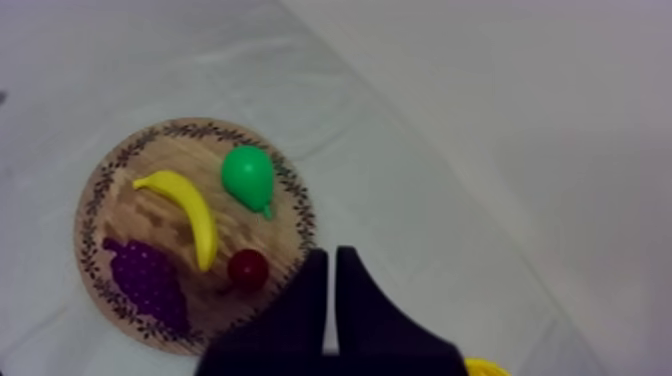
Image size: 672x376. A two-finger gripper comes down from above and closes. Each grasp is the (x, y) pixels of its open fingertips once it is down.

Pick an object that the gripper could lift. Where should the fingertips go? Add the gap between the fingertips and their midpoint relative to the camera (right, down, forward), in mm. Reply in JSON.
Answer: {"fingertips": [[175, 217], [206, 194]], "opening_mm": 49, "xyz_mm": [-188, 20, 443]}

